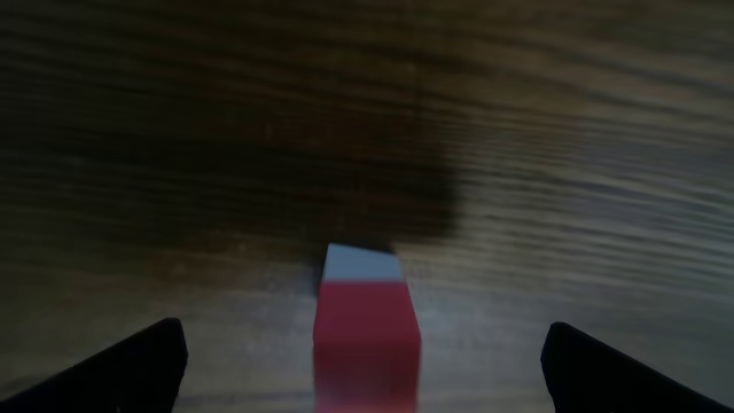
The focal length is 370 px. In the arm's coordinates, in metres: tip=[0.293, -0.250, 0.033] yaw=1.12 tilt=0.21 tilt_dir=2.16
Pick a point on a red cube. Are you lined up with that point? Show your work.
Red cube: at (367, 327)
Going straight down, the gripper lands at: (359, 345)
Offset right in the picture ≈ 0.001 m
Offset up in the picture ≈ 0.010 m
Picture right, in the arm's axes = (cos(yaw), sin(yaw)) = (cos(1.12), sin(1.12)) = (0.436, 0.900)
Picture up, in the arm's axes = (-sin(yaw), cos(yaw)) = (-0.900, 0.436)
Move = offset right × picture right + offset up × picture up = 0.001 × (0.436, 0.900) + 0.010 × (-0.900, 0.436) = (-0.009, 0.005) m
Target = tip + move = (0.293, -0.250) + (-0.009, 0.005) = (0.284, -0.245) m
Distance to move = √((-0.009)² + 0.005²) = 0.010 m
Lined up (within 0.02 m)? 0.010 < 0.02, so yes
